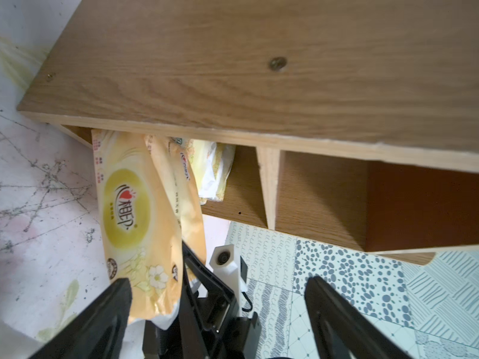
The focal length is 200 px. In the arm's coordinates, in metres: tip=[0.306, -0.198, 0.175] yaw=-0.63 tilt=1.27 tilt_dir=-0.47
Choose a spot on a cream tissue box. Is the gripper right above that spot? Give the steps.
Cream tissue box: at (133, 217)
Spot straight below the gripper: (3, 230)
Gap right in the picture ≈ 0.019 m
Gap up in the picture ≈ 0.015 m
Picture right, in the arm's axes = (cos(yaw), sin(yaw)) = (cos(-0.63), sin(-0.63)) = (0.808, -0.589)
Picture up, in the arm's axes = (-sin(yaw), cos(yaw)) = (0.589, 0.808)
Move = gap right × picture right + gap up × picture up = 0.019 × (0.808, -0.589) + 0.015 × (0.589, 0.808) = (0.024, 0.001) m
Goal = tip + move = (0.306, -0.198) + (0.024, 0.001) = (0.330, -0.197) m
Length of the move = √(0.024² + 0.001²) = 0.024 m
Lined up (within 0.02 m)? 0.024 ≥ 0.02, so no
